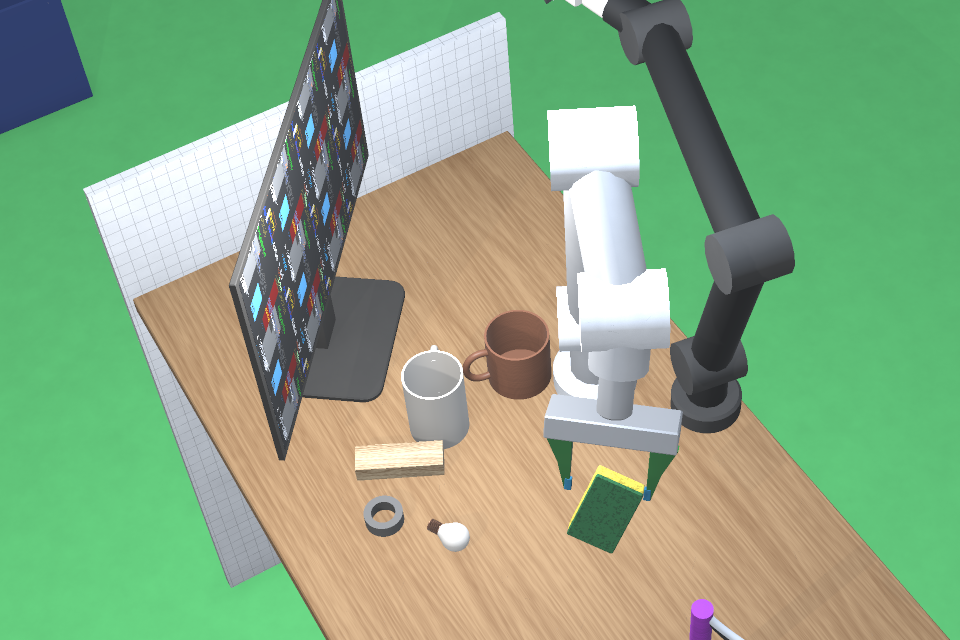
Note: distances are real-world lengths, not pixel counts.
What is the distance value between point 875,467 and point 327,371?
130.0 cm

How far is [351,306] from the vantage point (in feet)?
7.714

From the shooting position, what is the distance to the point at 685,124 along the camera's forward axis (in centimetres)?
199.6

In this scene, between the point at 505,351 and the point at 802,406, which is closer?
the point at 505,351

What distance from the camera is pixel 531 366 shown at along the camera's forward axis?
2.185 metres

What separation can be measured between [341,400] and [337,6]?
53.8 centimetres

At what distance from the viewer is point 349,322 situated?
233.2 centimetres

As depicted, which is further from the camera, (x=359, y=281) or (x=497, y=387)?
(x=359, y=281)

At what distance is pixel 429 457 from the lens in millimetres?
2154

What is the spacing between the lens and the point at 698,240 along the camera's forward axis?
11.534 feet

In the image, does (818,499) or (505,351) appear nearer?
(818,499)

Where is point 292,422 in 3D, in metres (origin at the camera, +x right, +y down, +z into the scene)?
(-0.243, 0.133, 2.102)

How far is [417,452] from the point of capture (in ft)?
7.087

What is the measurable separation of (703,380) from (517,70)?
6.381 feet

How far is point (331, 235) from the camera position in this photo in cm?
223.4

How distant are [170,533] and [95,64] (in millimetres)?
1427

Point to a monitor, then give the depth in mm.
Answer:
(311, 248), 2133 mm

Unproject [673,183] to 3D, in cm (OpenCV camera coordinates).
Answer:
(43.4, -30.6, 363.0)
